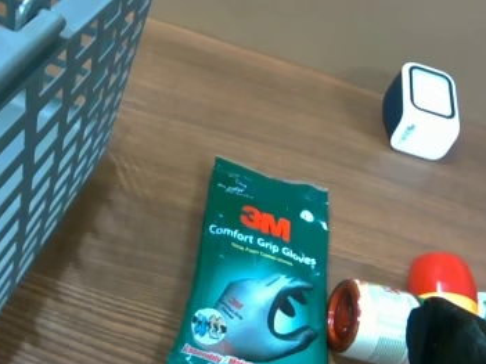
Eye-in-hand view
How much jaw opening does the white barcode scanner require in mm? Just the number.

110

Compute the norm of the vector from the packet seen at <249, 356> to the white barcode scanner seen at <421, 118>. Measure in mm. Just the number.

430

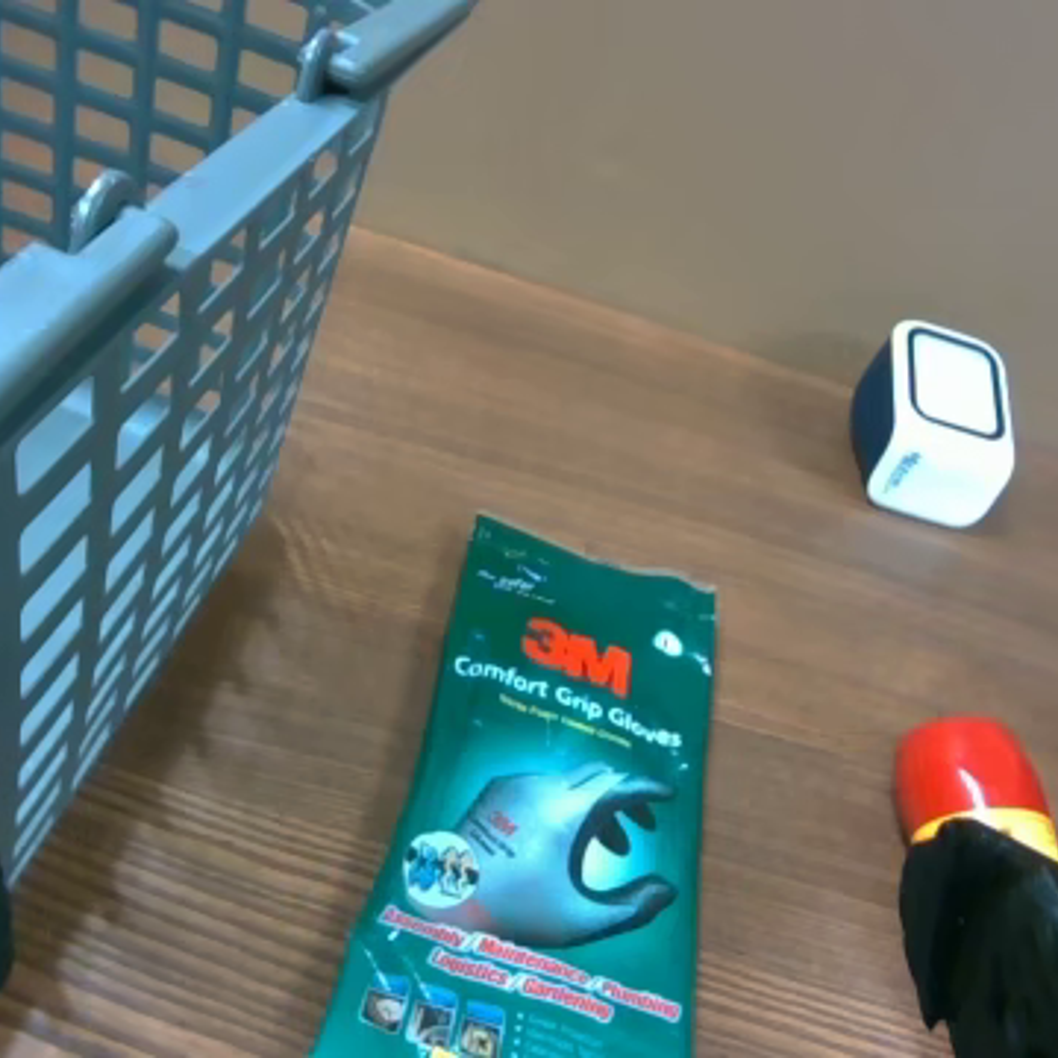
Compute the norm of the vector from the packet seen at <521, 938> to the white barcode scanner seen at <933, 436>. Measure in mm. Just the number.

444

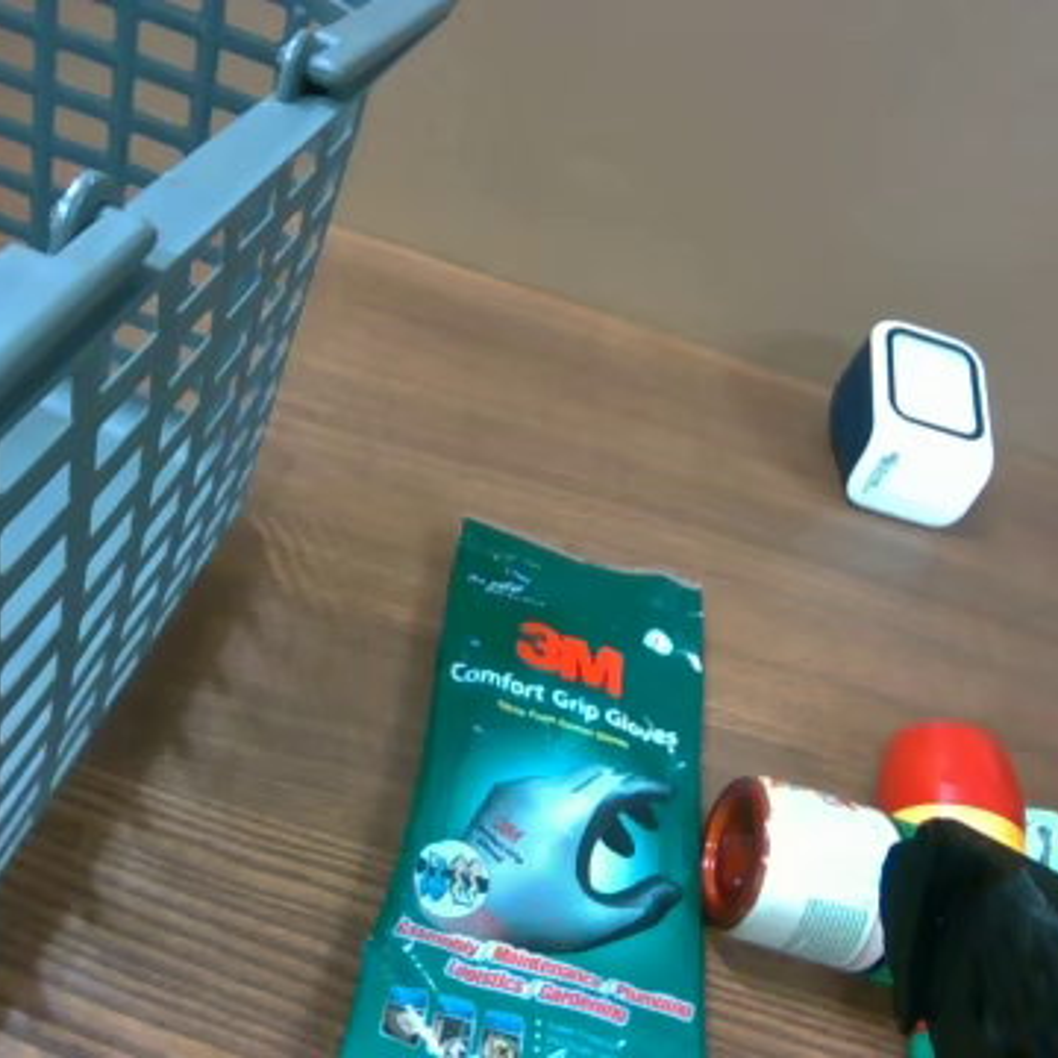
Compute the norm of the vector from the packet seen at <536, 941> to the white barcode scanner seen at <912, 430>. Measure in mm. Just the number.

438

